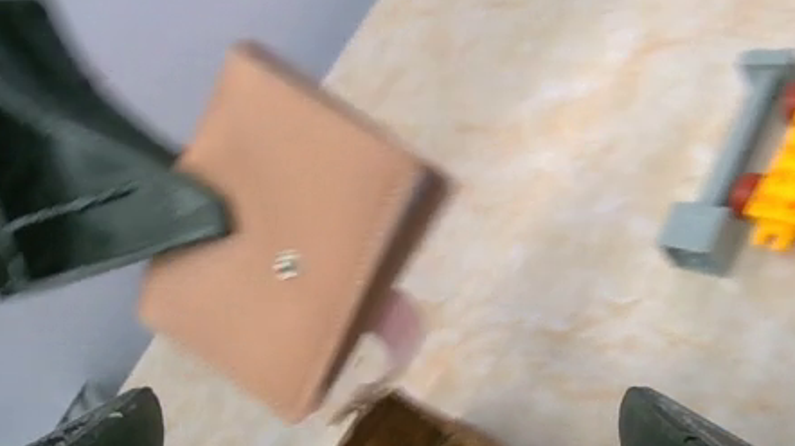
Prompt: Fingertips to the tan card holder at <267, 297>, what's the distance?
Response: Around 11.0cm.

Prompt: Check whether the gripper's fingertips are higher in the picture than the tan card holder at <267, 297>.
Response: No.

